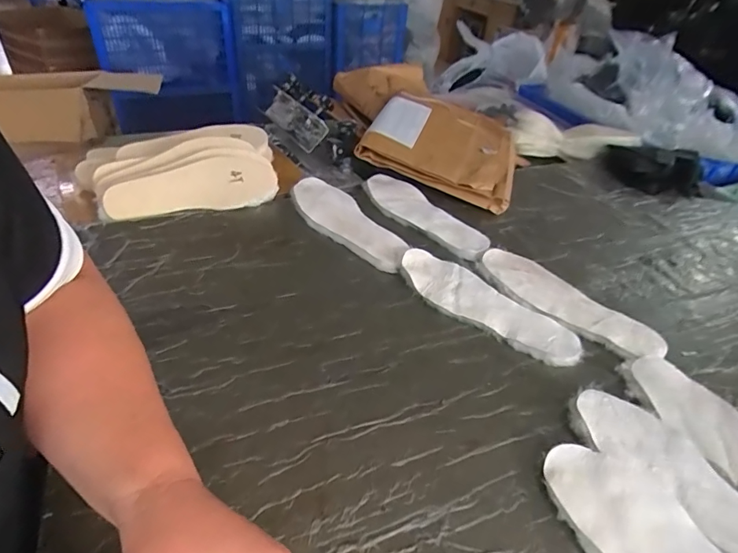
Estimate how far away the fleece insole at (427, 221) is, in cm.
76.4
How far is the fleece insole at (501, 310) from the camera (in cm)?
61.3
